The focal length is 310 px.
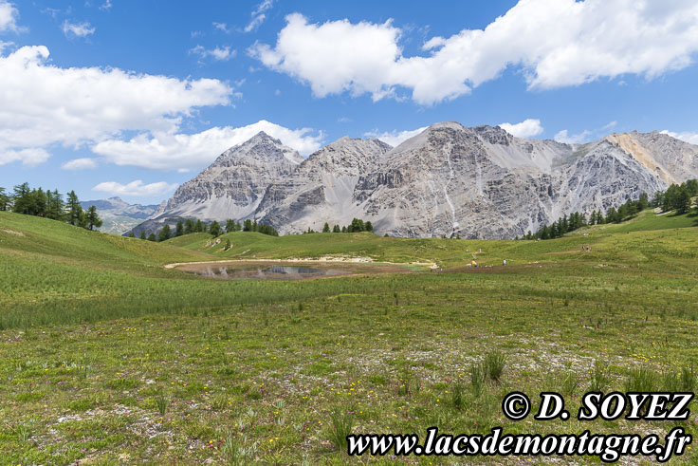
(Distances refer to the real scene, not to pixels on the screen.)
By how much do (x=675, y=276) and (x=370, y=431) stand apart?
58916 millimetres

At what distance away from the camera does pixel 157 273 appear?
5894 centimetres

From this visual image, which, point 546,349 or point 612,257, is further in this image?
point 612,257

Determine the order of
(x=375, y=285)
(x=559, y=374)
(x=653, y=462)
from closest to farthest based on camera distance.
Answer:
(x=653, y=462), (x=559, y=374), (x=375, y=285)

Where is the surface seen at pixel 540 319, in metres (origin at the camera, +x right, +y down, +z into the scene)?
(14.94, 6.75, 23.97)

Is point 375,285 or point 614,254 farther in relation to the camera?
point 614,254

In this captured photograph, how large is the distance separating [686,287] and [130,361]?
56482 millimetres

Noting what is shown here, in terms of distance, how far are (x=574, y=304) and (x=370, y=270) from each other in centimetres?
4939

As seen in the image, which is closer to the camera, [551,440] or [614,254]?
[551,440]

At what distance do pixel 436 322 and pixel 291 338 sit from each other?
438 inches

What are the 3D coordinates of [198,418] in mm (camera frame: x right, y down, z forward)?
(-4834, 5947, 9859)

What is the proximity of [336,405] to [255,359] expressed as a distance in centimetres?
676

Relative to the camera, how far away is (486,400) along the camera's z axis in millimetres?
10352

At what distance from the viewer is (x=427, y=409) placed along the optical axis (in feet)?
33.8

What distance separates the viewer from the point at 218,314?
2795 cm

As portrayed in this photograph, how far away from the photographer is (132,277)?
47.7 metres

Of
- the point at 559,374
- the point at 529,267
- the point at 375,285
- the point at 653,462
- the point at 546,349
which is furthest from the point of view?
the point at 529,267

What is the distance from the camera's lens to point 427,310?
27859mm

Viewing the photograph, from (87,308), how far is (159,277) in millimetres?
28032

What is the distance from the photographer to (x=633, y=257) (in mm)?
61969

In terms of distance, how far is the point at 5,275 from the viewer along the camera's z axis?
3659 centimetres

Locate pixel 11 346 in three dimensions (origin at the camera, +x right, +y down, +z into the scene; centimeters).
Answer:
(-1892, 639, 1720)

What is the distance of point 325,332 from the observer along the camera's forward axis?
2102cm
